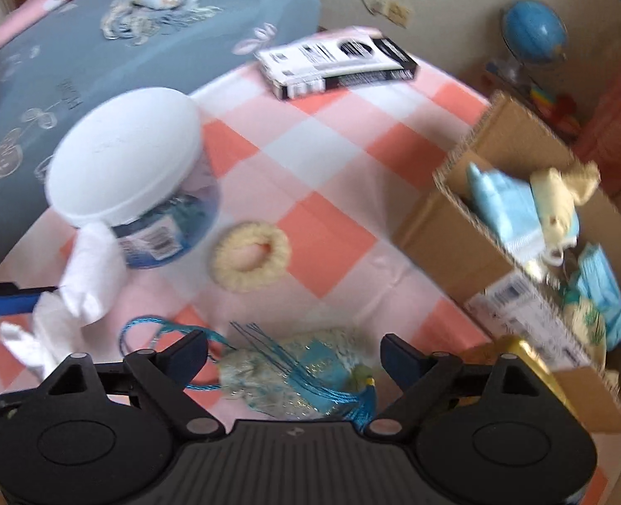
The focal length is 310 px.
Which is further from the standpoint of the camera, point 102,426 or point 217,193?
point 217,193

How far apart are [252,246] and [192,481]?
6.25 inches

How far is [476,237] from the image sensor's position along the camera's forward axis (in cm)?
13.1

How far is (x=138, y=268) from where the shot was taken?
0.179m

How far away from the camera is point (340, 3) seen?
1009mm

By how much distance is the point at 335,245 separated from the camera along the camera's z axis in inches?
7.73

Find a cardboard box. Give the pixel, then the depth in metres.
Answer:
[451,221], 0.138 metres

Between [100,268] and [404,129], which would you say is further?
[404,129]

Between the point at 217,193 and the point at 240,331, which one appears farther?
the point at 217,193

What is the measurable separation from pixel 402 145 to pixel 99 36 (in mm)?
724

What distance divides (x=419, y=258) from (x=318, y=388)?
0.319 ft

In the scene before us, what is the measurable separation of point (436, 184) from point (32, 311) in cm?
22.0

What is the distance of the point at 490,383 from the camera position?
0.229ft

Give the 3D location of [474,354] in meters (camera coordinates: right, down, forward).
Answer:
(0.089, 0.053, 0.143)

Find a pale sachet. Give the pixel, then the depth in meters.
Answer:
(289,379), 0.155 meters

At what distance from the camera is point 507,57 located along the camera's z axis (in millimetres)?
686

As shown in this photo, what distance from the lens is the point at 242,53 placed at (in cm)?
58.8

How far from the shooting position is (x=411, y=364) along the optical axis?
104 millimetres

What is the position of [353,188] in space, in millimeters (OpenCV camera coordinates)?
(31, -45, 217)
